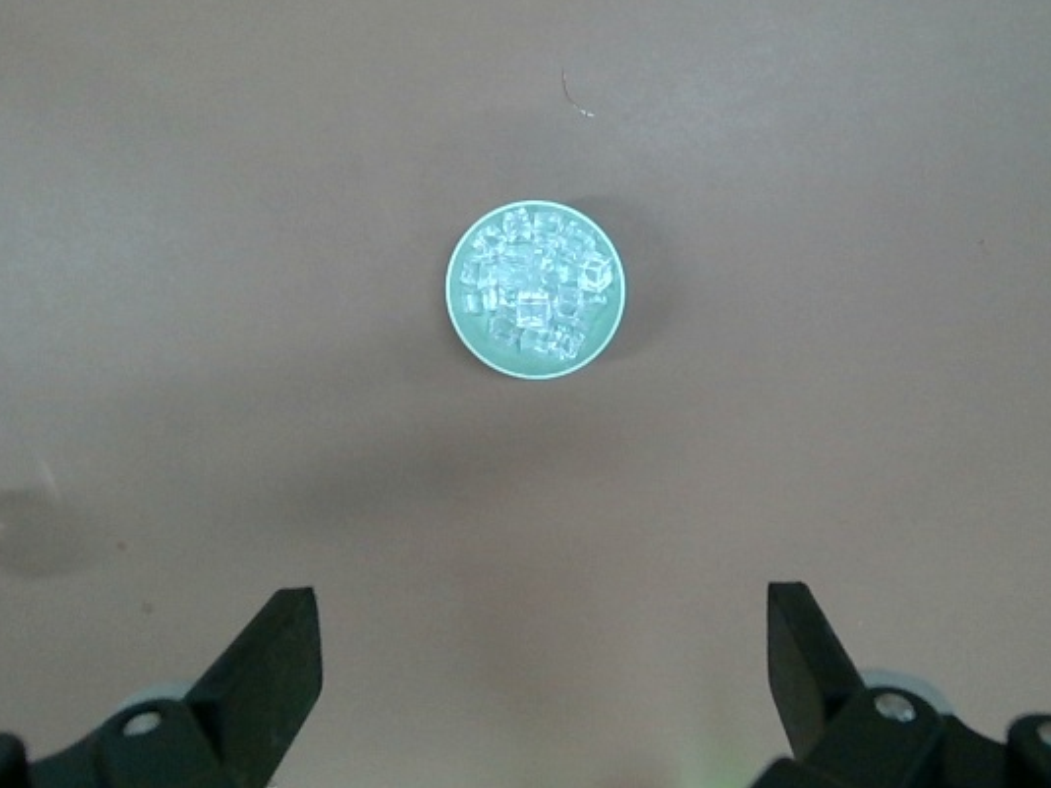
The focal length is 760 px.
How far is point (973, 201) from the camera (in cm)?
60.6
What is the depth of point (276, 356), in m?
0.634
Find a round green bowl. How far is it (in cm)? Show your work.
Pixel: (513, 358)
Endpoints: (446, 289), (625, 289)
Apparent size = 625 - 446 = 179 px
True size ≈ 13.6 cm
Distance from the camera = focal length × true size / apparent size = 760 × 13.6 / 179 = 57.7 cm
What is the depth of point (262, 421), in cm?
64.3
